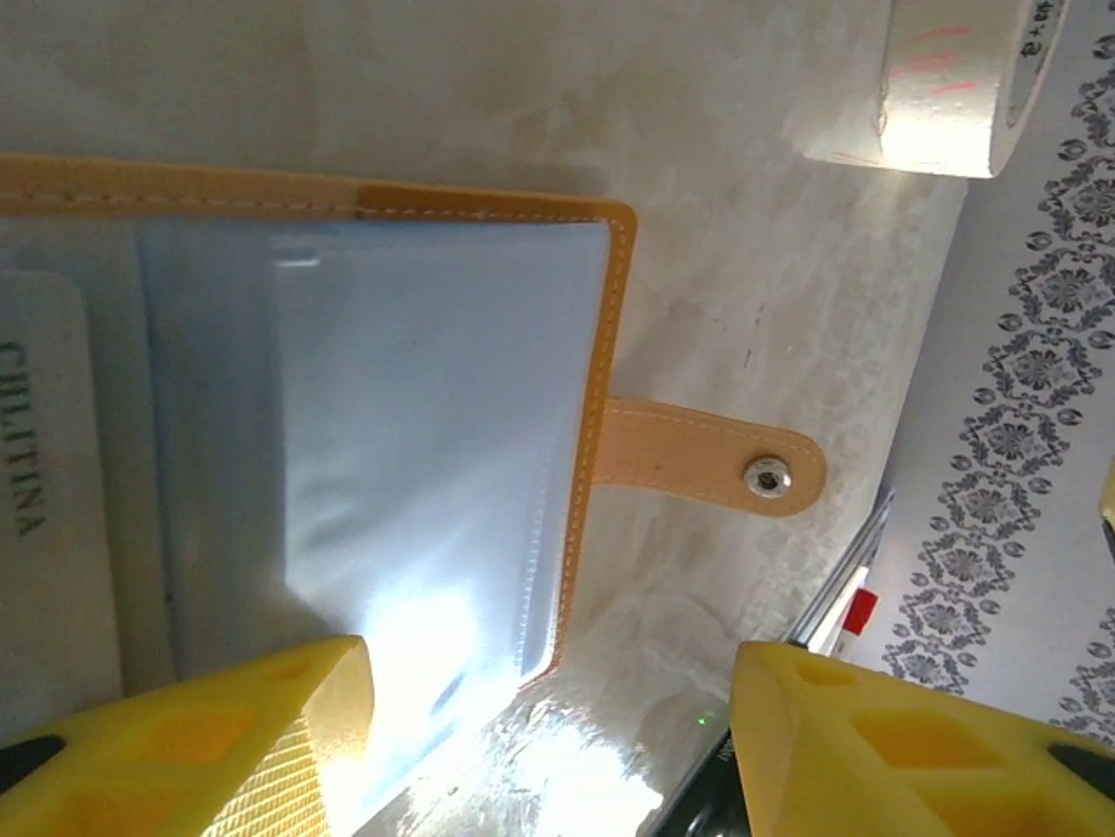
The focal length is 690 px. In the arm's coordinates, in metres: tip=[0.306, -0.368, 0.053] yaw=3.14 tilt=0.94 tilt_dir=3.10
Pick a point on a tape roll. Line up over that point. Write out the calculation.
Tape roll: at (966, 61)
Where the gripper would land: (427, 602)
Gap right in the image: about 0.223 m
Gap up in the image: about 0.075 m
Image right, in the arm's axes = (cos(yaw), sin(yaw)) = (cos(3.14), sin(3.14)) = (-1.000, 0.002)
Image up, in the arm's axes = (-sin(yaw), cos(yaw)) = (-0.002, -1.000)
Move = gap right * image right + gap up * image up = 0.223 * (-1.000, 0.002) + 0.075 * (-0.002, -1.000) = (-0.223, -0.075) m
New position = tip + move = (0.306, -0.368) + (-0.223, -0.075) = (0.083, -0.443) m
Length of the move = sqrt((-0.223)^2 + (-0.075)^2) = 0.235 m
Already lined up (within 0.02 m)? 0.235 >= 0.02, so no
